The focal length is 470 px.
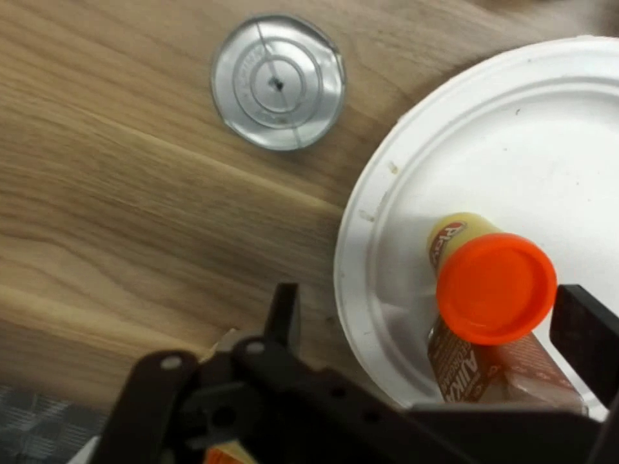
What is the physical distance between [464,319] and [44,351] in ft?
0.757

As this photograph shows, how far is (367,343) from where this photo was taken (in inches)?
9.85

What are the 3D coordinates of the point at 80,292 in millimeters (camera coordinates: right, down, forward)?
(-123, 33, 262)

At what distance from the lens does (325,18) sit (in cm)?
21.1

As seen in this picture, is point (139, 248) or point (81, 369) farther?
point (81, 369)

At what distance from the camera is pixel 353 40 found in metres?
0.213

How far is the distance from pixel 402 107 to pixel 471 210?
65 mm

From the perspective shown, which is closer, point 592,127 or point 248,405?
point 248,405

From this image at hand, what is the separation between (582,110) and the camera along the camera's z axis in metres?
0.217

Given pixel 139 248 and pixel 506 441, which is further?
pixel 139 248

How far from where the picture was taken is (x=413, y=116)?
207 millimetres

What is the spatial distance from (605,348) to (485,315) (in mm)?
76

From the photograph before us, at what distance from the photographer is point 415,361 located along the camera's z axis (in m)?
0.264

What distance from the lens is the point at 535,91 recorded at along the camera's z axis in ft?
0.677

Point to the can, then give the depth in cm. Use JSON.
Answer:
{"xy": [278, 84], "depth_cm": 15.8}

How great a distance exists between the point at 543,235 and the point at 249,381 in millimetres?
197

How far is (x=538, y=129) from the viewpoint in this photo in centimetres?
22.4

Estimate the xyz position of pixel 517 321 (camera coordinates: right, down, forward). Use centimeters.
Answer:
(9.0, 3.9, 19.9)
